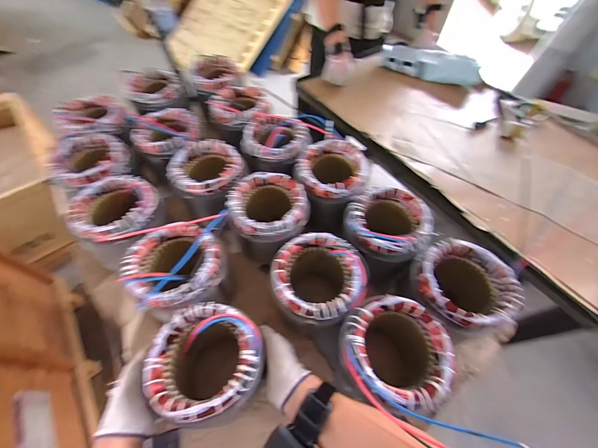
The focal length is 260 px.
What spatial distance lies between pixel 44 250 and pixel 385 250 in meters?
1.702

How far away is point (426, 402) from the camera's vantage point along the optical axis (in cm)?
32.2

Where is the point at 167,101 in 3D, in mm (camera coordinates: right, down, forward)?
(-366, -345, 741)

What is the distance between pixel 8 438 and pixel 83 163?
70.4cm

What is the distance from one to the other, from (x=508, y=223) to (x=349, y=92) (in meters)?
0.708

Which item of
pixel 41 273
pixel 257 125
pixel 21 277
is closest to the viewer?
pixel 257 125

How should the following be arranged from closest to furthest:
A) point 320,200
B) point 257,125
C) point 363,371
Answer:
point 363,371 < point 320,200 < point 257,125

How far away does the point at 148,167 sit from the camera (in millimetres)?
721

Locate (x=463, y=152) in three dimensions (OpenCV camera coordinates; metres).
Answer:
(0.513, -0.225, 0.813)

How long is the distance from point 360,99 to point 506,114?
0.527 m

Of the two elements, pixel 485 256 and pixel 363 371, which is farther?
pixel 485 256

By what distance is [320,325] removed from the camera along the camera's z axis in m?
0.418

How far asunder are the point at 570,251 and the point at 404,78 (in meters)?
0.835

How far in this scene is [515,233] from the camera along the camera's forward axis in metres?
0.667

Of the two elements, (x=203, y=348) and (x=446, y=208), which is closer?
(x=203, y=348)

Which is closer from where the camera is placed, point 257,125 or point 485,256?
point 485,256

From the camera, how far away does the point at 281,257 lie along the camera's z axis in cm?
44.1

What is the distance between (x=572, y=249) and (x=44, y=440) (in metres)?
1.553

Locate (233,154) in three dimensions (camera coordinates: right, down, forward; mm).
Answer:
(-144, -152, 577)

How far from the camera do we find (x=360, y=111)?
96.1 centimetres

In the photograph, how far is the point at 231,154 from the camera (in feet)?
1.901

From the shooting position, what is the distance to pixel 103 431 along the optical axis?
31.2cm

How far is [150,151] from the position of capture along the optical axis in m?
0.608
